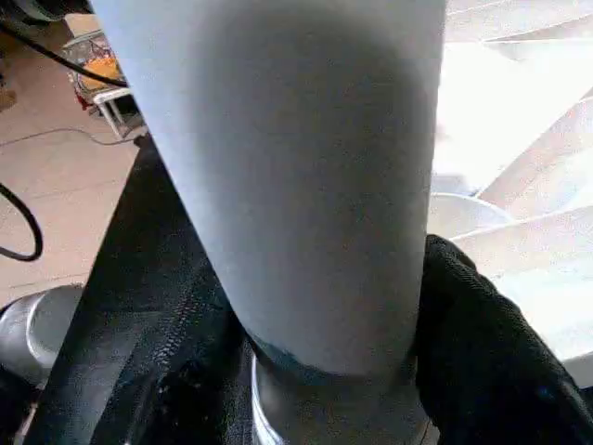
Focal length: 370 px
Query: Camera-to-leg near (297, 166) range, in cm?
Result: 4.8
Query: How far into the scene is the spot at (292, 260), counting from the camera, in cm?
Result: 5.6
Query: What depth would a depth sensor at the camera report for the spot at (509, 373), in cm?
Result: 6.2
